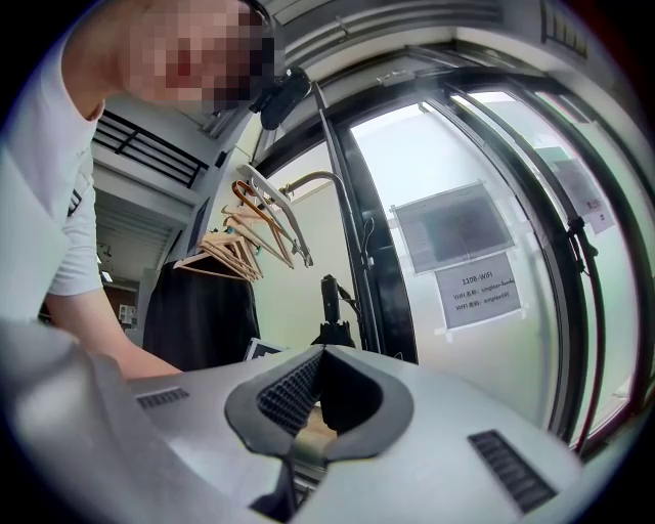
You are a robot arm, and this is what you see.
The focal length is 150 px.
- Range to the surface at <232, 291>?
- Approximately 0.663 meters.
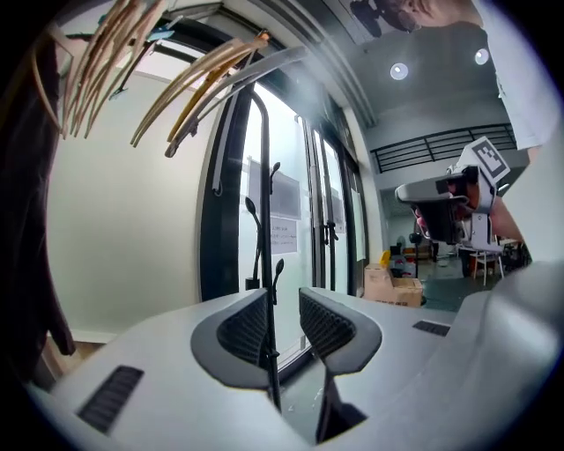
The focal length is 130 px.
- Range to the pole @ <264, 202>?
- Approximately 0.316 meters.
